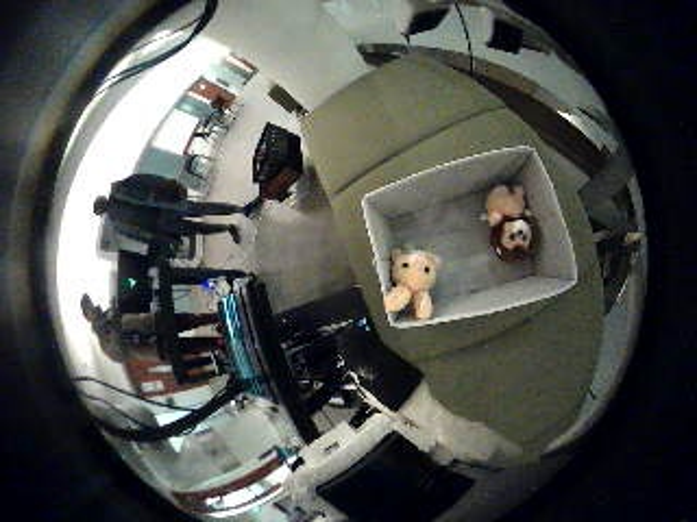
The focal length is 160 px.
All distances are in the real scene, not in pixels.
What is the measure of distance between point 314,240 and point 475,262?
1052mm

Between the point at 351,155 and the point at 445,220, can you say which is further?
the point at 351,155

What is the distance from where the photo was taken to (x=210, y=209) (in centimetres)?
133.6

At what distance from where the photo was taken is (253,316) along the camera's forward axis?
27.9 centimetres

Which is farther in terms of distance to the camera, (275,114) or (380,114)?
(275,114)

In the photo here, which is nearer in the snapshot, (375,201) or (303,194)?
(375,201)

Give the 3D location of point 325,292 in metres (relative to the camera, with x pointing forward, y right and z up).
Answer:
(1.135, -0.133, -0.252)

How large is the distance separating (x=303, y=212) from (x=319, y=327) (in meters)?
0.943

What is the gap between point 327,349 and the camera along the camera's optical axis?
0.332 metres

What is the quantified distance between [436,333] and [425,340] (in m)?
0.033

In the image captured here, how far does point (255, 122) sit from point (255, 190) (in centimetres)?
198.5

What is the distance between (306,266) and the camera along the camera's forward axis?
1.236m

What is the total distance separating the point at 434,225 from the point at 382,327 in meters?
0.307

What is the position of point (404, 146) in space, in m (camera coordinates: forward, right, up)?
(0.438, 0.187, 0.346)

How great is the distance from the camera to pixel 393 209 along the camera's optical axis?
1.181 feet

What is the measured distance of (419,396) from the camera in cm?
34.5

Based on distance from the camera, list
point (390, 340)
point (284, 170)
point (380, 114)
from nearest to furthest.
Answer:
point (390, 340)
point (380, 114)
point (284, 170)

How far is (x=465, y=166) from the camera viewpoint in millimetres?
217

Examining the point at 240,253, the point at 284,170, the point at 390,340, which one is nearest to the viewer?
the point at 390,340

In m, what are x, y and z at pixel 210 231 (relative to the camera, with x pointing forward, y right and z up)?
(1.538, -1.535, 0.288)

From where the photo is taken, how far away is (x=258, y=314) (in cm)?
28.7

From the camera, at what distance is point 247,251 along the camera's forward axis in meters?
1.667

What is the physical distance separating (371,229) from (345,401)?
0.728 m
